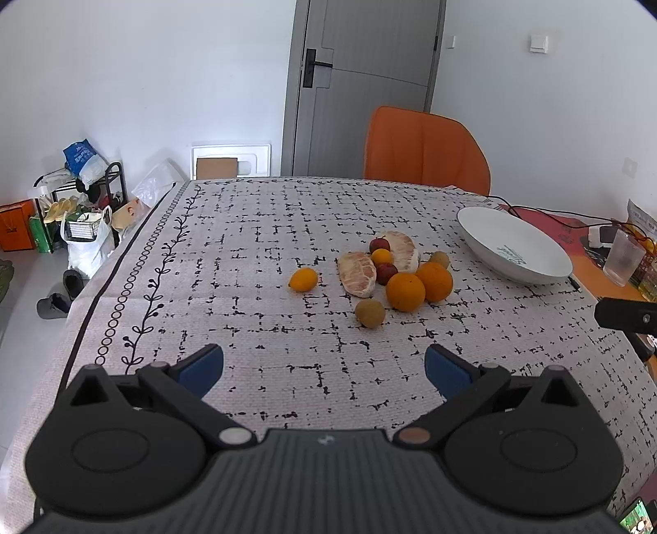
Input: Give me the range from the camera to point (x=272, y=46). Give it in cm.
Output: ~132.0 centimetres
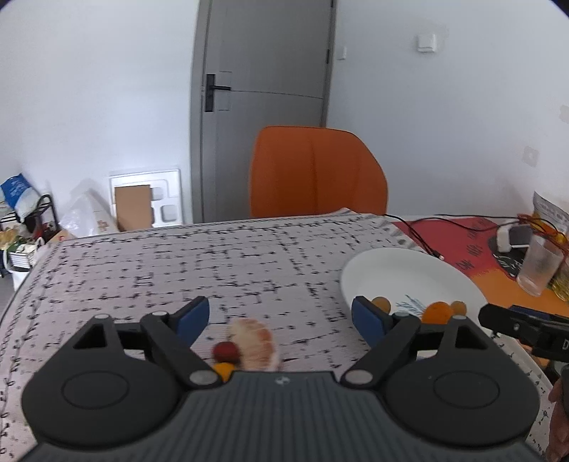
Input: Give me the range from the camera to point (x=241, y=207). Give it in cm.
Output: ~177.3 centimetres
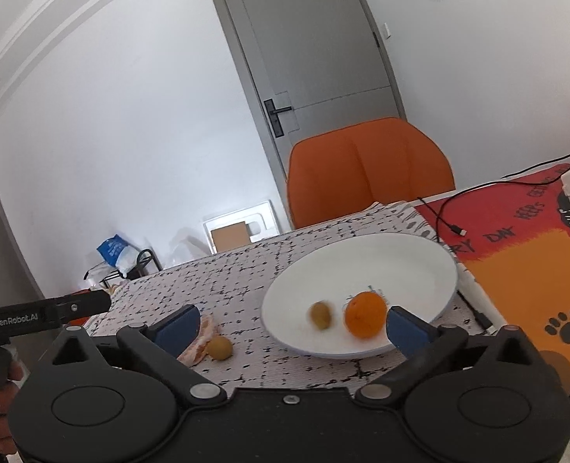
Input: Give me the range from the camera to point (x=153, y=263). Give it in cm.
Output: ~198.1 centimetres
